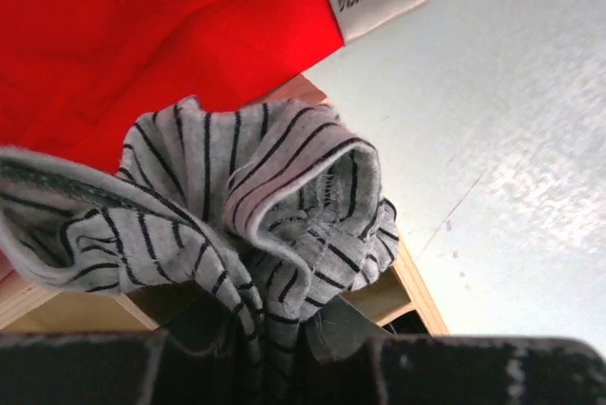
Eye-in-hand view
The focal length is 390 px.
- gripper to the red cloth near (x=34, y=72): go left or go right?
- Confirmed: left.
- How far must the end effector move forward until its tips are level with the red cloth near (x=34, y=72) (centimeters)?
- 3 centimeters more.
